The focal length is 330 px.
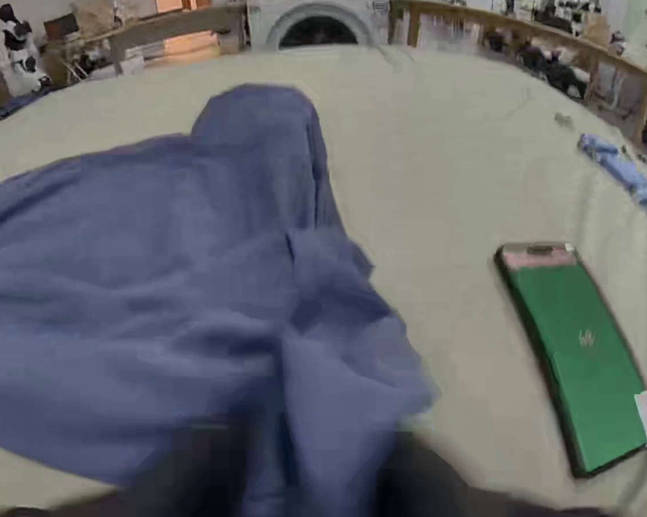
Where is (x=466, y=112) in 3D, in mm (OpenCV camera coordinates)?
(214, -215, 428)

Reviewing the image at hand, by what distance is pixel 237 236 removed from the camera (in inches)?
8.30

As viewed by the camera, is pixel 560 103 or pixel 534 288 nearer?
pixel 534 288

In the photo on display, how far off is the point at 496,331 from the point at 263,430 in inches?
5.58

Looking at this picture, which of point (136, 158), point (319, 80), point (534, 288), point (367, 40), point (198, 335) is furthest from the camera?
point (367, 40)

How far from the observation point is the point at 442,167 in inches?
11.96

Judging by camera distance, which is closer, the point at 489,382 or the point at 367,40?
the point at 489,382

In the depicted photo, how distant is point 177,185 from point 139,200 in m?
0.035

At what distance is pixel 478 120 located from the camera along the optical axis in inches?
16.19

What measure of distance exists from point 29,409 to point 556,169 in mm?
520

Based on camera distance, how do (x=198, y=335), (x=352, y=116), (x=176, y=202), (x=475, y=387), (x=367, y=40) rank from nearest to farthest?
1. (x=198, y=335)
2. (x=475, y=387)
3. (x=176, y=202)
4. (x=352, y=116)
5. (x=367, y=40)

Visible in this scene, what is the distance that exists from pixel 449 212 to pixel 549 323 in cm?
11.8

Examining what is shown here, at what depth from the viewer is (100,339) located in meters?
0.153

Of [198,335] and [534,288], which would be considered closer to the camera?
[198,335]

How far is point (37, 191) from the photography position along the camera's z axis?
0.268 metres

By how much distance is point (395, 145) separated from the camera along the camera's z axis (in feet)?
1.103

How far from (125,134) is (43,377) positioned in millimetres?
386

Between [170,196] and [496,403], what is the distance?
0.884 ft

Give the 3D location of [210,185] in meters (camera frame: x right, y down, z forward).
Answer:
(-0.093, -0.060, 0.255)

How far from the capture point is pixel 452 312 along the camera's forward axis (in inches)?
7.19

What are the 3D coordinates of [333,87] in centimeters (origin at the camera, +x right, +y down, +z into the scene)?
(1.9, -28.3, 49.7)

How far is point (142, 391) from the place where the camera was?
110 mm

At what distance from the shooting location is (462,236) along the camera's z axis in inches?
9.10
